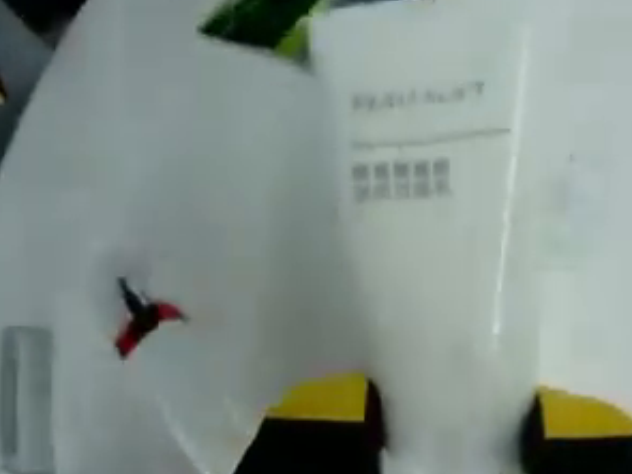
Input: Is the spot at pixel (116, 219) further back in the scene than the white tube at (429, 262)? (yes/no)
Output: Yes
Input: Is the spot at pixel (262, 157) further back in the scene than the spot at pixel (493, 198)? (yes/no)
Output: Yes
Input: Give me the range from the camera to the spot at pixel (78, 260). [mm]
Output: 259
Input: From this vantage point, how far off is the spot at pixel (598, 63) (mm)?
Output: 262
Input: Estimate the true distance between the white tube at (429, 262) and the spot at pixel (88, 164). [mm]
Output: 272
